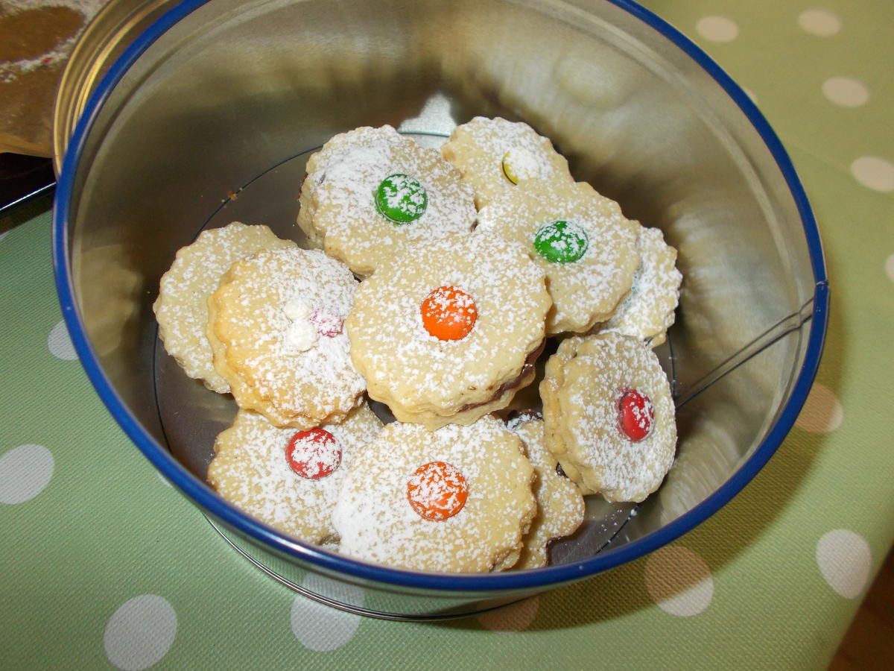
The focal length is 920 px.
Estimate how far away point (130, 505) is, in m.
0.241
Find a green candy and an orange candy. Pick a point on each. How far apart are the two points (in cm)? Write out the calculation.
Green candy: at (560, 241), depth ≈ 25.6 cm
Orange candy: at (437, 491), depth ≈ 22.9 cm
Difference across the image ≈ 7.4 cm
Depth difference = 25.6 − 22.9 = 2.7 cm
Straight-line distance = √(difference across the image² + depth difference²) = √(7.4² + 2.7²) = 7.9 cm
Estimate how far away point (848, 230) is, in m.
0.303
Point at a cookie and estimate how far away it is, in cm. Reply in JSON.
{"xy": [450, 329], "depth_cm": 23.1}
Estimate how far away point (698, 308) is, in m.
0.283
